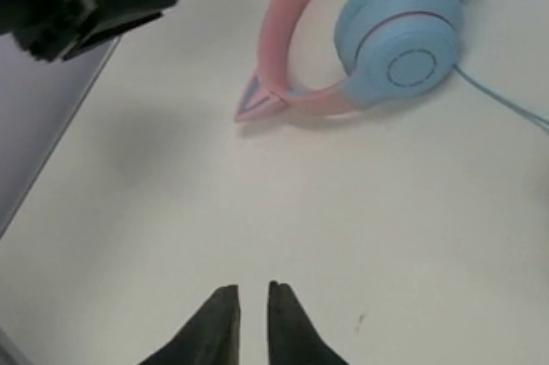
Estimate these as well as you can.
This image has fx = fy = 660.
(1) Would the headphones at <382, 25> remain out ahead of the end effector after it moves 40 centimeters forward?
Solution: No
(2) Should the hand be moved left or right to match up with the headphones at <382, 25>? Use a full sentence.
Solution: Relative to the end effector, the headphones at <382, 25> falls on the right.
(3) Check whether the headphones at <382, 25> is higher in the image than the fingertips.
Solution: Yes.
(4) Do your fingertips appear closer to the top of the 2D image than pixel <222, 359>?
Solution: Yes.
